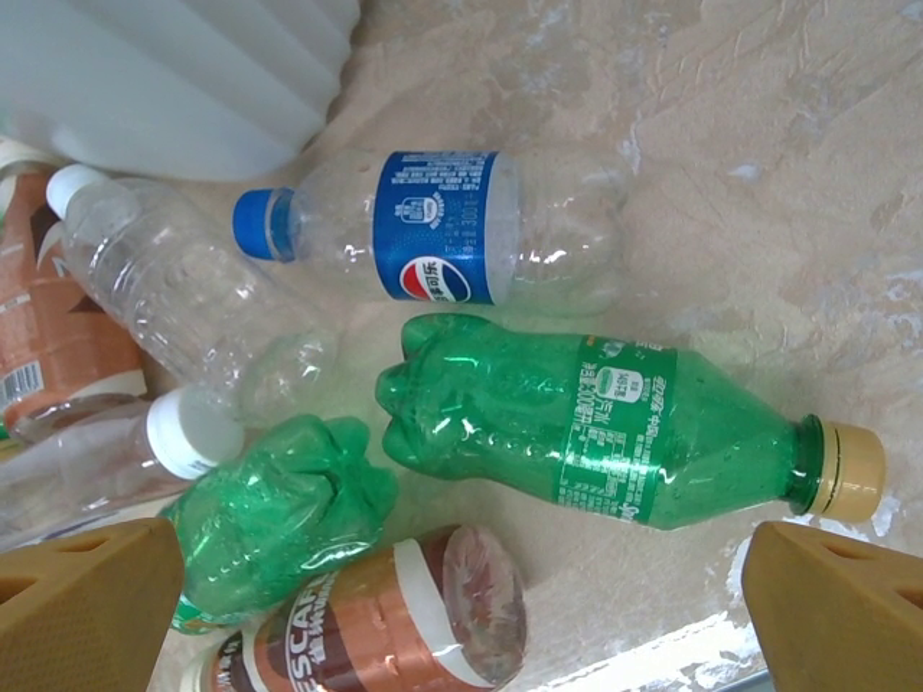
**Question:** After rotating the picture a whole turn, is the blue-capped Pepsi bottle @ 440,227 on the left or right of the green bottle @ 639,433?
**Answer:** Left

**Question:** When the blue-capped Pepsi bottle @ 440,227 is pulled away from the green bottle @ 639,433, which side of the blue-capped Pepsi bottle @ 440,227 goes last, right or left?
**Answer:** Right

